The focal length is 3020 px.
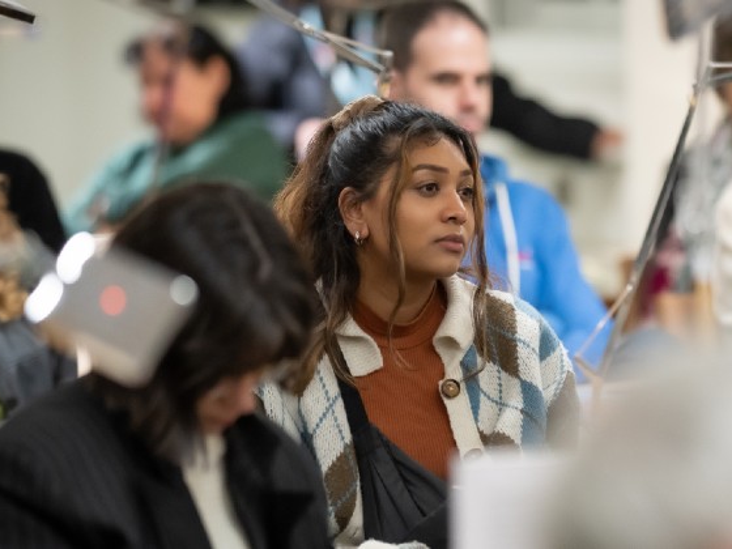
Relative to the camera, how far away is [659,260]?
317 inches

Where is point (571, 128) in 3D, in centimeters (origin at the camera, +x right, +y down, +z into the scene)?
(73, -52, 1067)

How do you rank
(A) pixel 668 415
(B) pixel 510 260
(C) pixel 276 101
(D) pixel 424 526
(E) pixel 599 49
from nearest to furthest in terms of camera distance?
(A) pixel 668 415, (D) pixel 424 526, (B) pixel 510 260, (C) pixel 276 101, (E) pixel 599 49

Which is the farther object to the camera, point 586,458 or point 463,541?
point 463,541

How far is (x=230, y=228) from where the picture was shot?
8.64 feet

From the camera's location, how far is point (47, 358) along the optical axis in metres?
5.74

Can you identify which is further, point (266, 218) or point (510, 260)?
point (510, 260)

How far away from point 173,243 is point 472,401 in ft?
4.37

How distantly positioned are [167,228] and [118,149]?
9627mm

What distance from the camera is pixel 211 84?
9.41 metres

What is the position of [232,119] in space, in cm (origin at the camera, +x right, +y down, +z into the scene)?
(-41, -48, 928)

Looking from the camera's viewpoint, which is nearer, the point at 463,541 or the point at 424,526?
the point at 463,541

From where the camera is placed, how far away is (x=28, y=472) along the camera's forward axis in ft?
8.39

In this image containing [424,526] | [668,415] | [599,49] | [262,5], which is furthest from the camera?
[599,49]

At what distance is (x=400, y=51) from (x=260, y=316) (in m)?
3.91

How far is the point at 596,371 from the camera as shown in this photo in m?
4.32

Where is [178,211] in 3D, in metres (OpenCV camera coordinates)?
(-0.16, -0.06, 2.63)

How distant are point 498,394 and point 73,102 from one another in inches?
335

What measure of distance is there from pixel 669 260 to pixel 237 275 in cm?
557

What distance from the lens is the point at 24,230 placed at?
633 cm

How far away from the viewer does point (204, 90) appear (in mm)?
9396

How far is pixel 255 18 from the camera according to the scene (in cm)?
1186

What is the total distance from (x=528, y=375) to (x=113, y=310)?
176cm
